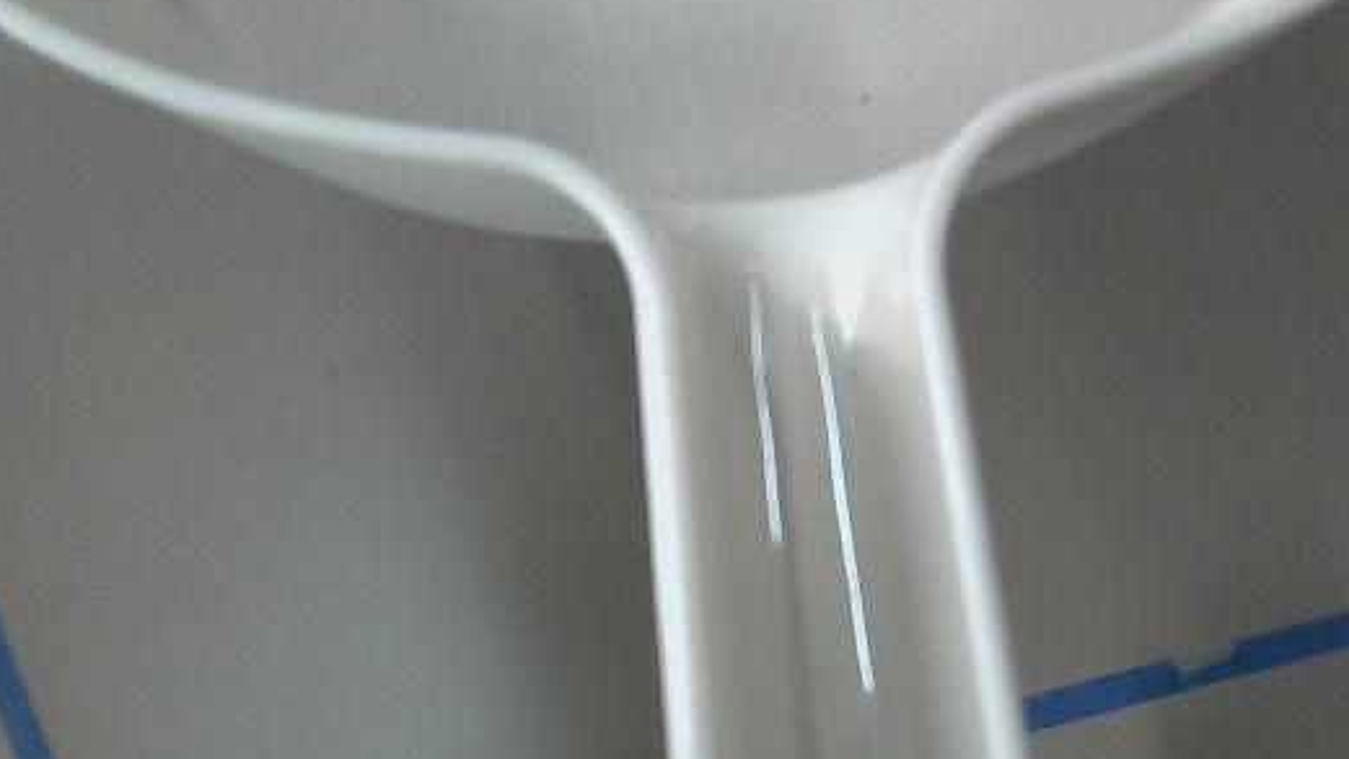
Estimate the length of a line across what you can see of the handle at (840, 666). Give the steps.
Physical size ≈ 3.4 cm
Edge pixels: (666, 693), (1004, 642)
Size in the image = √((1004 - 666)² + (693 - 642)²) = 342 px
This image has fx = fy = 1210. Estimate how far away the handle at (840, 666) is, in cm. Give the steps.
Distance = focal length × physical size / size in the image = 1210 × 3.4 / 342 = 12.0 cm
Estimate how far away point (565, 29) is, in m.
0.193
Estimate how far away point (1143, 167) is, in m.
0.283
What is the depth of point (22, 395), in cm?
27.6
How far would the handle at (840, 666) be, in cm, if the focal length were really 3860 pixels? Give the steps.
Distance = focal length × physical size / size in the image = 3860 × 3.4 / 342 = 38.4 cm
